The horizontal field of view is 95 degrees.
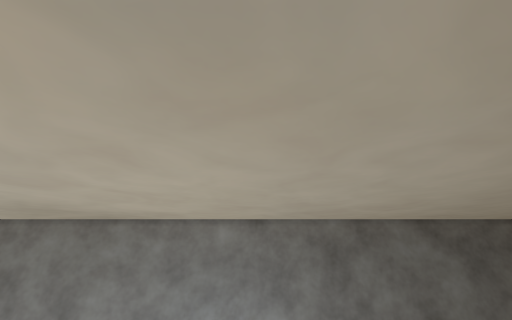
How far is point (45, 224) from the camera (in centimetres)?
208.5

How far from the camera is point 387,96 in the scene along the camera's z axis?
432 mm

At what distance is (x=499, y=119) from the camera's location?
20.19 inches

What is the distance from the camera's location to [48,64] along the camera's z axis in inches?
13.87

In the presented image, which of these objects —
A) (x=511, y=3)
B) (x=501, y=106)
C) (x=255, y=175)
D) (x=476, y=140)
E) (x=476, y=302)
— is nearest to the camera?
(x=511, y=3)

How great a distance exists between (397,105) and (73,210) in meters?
2.01

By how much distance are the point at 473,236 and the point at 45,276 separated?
3.88 metres

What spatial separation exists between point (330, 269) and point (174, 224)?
57.73 inches

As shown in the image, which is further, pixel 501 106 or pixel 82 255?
pixel 82 255

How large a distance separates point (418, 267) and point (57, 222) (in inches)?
129.59

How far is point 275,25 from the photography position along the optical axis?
0.963ft

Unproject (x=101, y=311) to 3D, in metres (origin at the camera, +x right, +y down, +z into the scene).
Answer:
(-1.242, 1.218, 1.879)

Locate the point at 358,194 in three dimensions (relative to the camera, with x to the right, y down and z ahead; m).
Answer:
(0.534, 0.180, 1.218)

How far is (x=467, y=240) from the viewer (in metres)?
2.25

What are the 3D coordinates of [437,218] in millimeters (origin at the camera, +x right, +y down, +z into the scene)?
(1740, 561, 2241)

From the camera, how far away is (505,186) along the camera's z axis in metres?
1.08

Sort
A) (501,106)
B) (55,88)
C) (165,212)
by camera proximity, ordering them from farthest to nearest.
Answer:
(165,212) → (501,106) → (55,88)

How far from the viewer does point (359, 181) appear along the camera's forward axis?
98.1 cm

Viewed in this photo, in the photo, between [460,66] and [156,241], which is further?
[156,241]

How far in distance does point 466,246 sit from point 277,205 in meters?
2.07

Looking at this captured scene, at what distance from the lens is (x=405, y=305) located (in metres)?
2.02

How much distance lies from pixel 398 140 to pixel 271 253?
1759mm

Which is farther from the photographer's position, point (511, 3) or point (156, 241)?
point (156, 241)
